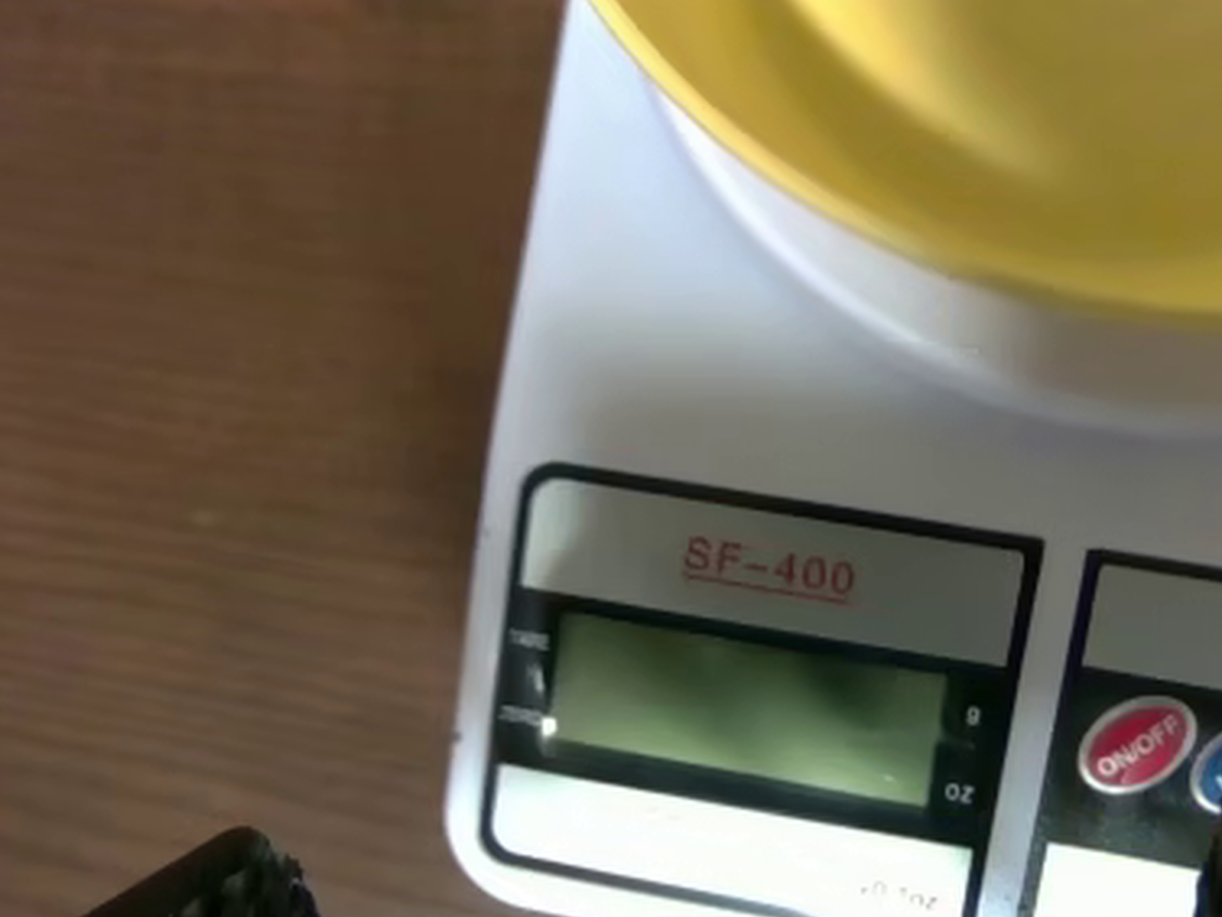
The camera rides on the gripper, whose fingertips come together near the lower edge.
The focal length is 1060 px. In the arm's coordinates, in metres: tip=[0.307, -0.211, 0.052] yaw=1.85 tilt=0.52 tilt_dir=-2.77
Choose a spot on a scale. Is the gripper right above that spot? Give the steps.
Scale: at (905, 635)
Spot straight below the gripper: (759, 791)
Gap right in the image: about 0.018 m
Gap up in the image: about 0.021 m
Image right, in the arm's axes = (cos(yaw), sin(yaw)) = (cos(1.85), sin(1.85)) = (-0.276, 0.961)
Image up, in the arm's axes = (-sin(yaw), cos(yaw)) = (-0.961, -0.276)
Move = gap right * image right + gap up * image up = 0.018 * (-0.276, 0.961) + 0.021 * (-0.961, -0.276) = (-0.025, 0.012) m
Target = tip + move = (0.307, -0.211) + (-0.025, 0.012) = (0.282, -0.199) m
Length of the move = sqrt((-0.025)^2 + 0.012^2) = 0.028 m
Lined up (within 0.02 m)? 0.028 >= 0.02, so no
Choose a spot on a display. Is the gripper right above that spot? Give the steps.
Display: at (788, 717)
Spot straight below the gripper: (759, 791)
Gap right in the image: about 0.003 m
Gap up in the image: about 0.011 m
Image right, in the arm's axes = (cos(yaw), sin(yaw)) = (cos(1.85), sin(1.85)) = (-0.276, 0.961)
Image up, in the arm's axes = (-sin(yaw), cos(yaw)) = (-0.961, -0.276)
Move = gap right * image right + gap up * image up = 0.003 * (-0.276, 0.961) + 0.011 * (-0.961, -0.276) = (-0.011, 0.000) m
Target = tip + move = (0.307, -0.211) + (-0.011, 0.000) = (0.296, -0.211) m
Length of the move = sqrt((-0.011)^2 + 0.000^2) = 0.011 m
Lined up (within 0.02 m)? 0.011 < 0.02, so yes
